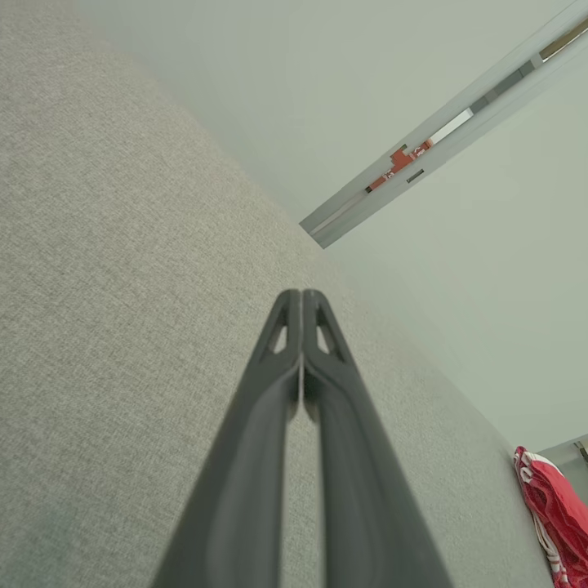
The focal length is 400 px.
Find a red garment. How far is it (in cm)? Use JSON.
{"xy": [585, 564], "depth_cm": 47.1}
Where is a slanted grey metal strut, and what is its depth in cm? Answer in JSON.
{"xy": [203, 550], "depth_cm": 4.9}
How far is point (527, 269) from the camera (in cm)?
83.3
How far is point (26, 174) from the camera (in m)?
0.22
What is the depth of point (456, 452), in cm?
44.3
